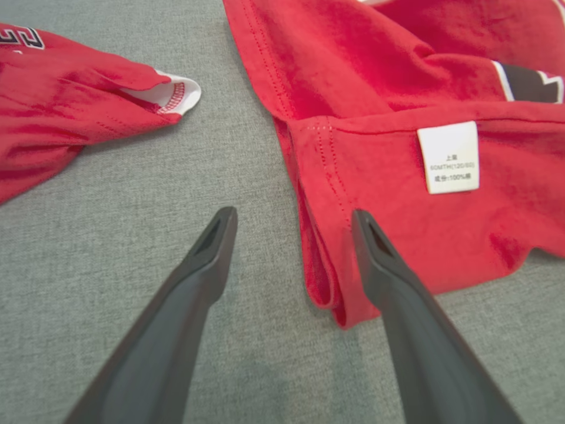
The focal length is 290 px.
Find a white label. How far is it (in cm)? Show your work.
Location: (448, 142)
Edges: (446, 125), (456, 191)
Span in the image = √((456 - 446)² + (191 - 125)²) = 67 px
Physical span ≈ 3.2 cm
Distance from the camera = focal length · physical span / span in the image = 290 · 3.2 / 67 = 13.9 cm
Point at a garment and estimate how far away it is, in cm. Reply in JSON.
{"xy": [370, 72], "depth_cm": 16.5}
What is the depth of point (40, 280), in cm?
11.8
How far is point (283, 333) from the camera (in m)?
0.12
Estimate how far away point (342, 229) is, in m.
0.12
